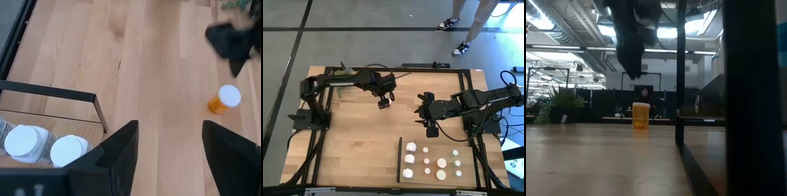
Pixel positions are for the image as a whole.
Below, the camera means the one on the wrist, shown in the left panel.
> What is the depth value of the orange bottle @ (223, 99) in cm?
Approx. 35.9 centimeters.
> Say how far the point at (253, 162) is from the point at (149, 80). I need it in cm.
Approx. 39.0 centimeters.
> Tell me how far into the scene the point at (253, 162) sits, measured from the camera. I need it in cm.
Approx. 5.9 centimeters.
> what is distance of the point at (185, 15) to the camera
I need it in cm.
Approx. 52.4 centimeters.
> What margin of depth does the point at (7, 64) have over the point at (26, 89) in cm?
Approx. 21.5 centimeters.
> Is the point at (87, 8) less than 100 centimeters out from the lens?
Yes.
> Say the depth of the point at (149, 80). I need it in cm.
Approx. 44.4 centimeters.
